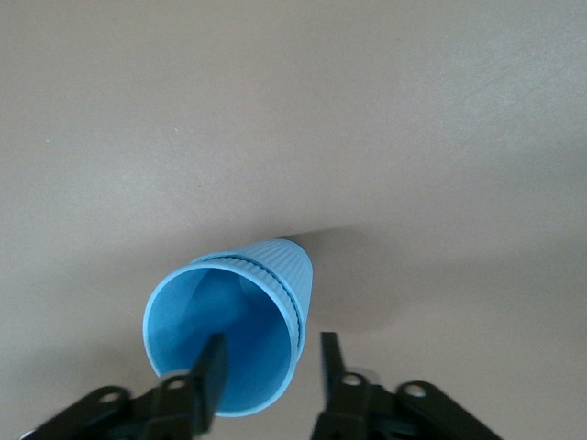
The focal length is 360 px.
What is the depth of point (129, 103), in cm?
30.7
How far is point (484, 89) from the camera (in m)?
0.24
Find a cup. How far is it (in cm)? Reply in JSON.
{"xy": [248, 292], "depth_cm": 27.4}
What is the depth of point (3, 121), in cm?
34.0
